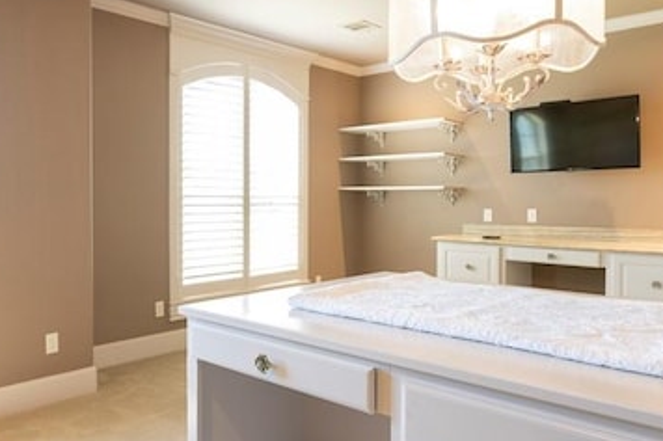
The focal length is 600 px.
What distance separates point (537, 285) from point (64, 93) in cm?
389

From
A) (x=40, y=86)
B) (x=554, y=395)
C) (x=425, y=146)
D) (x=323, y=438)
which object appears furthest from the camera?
(x=425, y=146)

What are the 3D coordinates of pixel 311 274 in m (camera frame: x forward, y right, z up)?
(6.01, -0.21, -0.54)

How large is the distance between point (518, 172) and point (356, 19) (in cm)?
186

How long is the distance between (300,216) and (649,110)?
2.89 meters

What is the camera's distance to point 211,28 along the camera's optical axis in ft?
15.8

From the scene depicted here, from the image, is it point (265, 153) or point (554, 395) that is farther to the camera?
point (265, 153)

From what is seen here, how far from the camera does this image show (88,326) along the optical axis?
3517 millimetres

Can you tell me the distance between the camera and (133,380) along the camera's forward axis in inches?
148

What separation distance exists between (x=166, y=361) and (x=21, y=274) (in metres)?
1.42

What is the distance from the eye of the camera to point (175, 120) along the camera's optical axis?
459 cm

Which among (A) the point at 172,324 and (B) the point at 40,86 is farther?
(A) the point at 172,324

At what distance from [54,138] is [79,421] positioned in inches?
63.5

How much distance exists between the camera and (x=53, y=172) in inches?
131

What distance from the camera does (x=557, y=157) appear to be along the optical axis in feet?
16.7

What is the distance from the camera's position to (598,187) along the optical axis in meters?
5.13

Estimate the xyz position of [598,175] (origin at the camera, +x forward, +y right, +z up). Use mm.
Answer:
(5128, 2060, 334)

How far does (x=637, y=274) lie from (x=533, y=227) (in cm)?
120

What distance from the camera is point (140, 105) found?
4340 millimetres

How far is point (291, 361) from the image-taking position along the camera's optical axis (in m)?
1.47

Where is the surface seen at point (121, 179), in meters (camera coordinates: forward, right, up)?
(4.20, -1.52, 0.30)

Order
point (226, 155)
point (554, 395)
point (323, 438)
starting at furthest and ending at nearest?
point (226, 155)
point (323, 438)
point (554, 395)

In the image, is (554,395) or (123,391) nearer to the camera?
(554,395)
